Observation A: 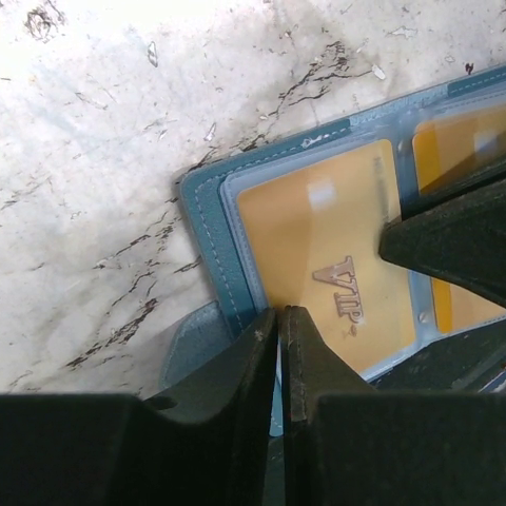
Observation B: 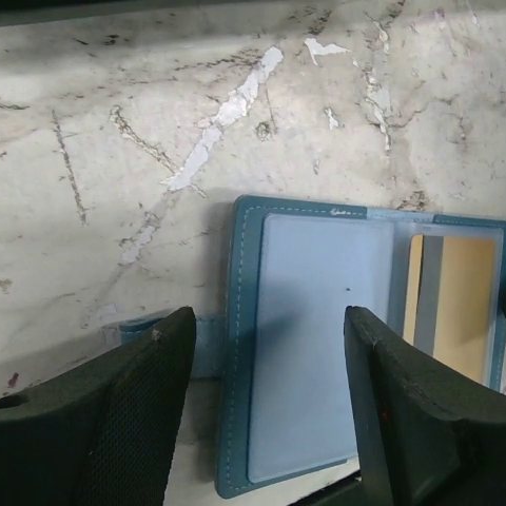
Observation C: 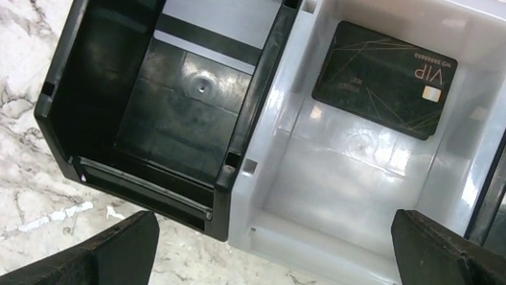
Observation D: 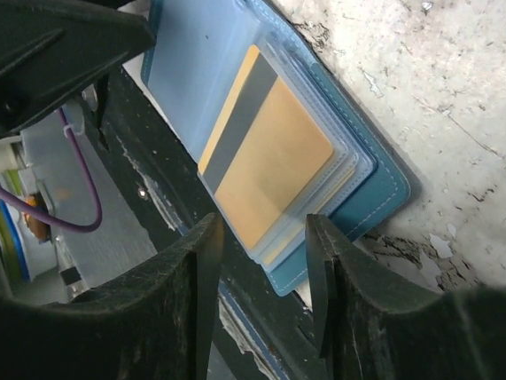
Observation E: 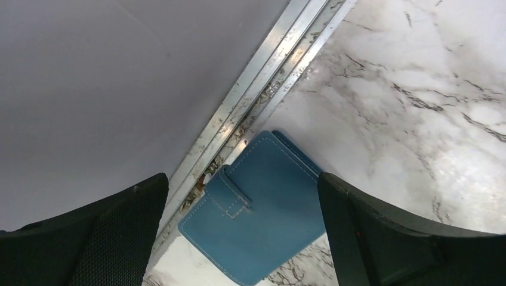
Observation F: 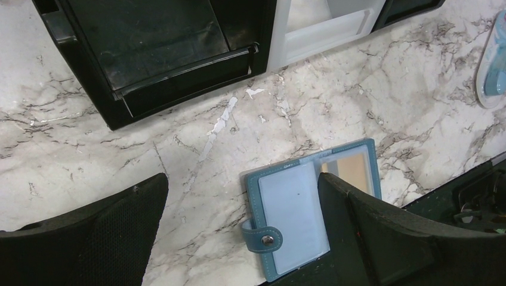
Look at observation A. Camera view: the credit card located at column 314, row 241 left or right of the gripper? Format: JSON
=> {"value": "right"}
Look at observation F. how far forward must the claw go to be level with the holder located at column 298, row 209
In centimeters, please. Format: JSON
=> {"value_cm": 3.0}
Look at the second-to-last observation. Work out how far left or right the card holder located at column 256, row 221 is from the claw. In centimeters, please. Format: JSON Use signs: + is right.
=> {"right_cm": 0.8}
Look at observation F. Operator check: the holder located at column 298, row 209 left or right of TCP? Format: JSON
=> {"value": "right"}
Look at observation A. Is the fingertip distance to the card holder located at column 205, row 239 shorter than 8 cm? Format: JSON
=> {"value": true}
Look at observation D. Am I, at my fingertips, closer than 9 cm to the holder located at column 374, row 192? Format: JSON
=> {"value": true}
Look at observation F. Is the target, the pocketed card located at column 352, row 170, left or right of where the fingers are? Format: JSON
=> {"value": "right"}
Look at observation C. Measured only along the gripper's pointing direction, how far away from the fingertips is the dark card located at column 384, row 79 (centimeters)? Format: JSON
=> {"value_cm": 14.5}
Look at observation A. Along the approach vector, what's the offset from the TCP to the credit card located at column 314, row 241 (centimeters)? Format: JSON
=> {"value_cm": 1.8}
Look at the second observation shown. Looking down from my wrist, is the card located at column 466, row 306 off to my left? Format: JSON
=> {"value": false}
